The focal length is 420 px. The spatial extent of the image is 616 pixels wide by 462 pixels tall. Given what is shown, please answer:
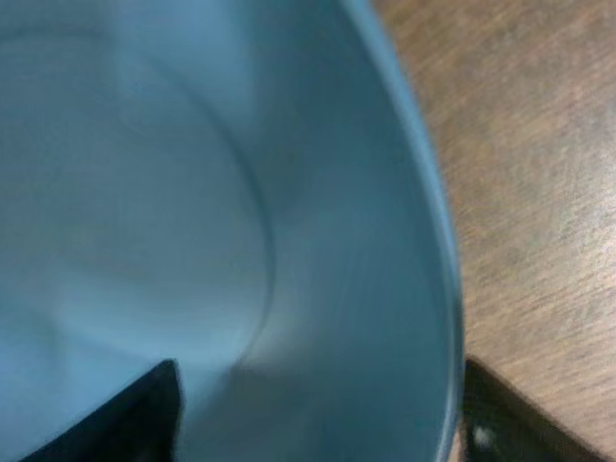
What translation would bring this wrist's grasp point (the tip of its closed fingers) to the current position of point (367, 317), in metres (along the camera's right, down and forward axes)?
(0.015, -0.012, 0.012)

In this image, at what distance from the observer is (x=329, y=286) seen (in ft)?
0.358

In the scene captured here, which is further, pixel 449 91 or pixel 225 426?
pixel 225 426

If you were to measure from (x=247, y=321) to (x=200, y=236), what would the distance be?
28mm

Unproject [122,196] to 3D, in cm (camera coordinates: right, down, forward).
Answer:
(-5.1, -0.9, 11.4)

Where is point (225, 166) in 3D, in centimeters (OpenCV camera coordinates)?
(-2.1, -1.6, 10.5)

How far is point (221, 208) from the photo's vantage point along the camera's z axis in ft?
0.360

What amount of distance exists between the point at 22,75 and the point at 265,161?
67 mm

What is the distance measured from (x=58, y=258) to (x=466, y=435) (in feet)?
0.401

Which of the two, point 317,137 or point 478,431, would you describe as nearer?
point 478,431

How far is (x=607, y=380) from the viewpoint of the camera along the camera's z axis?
105mm

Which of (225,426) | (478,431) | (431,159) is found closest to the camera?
(478,431)

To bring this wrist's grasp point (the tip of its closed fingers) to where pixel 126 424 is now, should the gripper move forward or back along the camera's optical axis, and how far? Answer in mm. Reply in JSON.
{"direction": "back", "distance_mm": 23}

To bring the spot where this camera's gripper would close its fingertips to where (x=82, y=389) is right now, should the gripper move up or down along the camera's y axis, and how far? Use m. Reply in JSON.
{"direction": "down", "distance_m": 0.022}

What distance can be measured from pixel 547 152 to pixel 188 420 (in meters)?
0.133

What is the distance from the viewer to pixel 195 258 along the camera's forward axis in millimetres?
117

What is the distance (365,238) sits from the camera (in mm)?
100

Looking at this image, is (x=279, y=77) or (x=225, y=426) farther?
(x=225, y=426)

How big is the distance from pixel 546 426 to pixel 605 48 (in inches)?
2.83

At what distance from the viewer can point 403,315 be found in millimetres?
103

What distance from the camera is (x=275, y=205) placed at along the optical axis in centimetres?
10.6

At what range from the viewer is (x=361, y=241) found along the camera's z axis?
10.1cm

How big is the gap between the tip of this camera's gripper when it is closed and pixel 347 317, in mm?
22

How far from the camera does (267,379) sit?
0.126 meters

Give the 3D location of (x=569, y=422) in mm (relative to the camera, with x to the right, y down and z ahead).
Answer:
(71, 52, 112)

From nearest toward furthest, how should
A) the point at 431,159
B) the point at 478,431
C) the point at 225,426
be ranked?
the point at 478,431 < the point at 431,159 < the point at 225,426

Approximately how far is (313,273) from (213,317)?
35mm
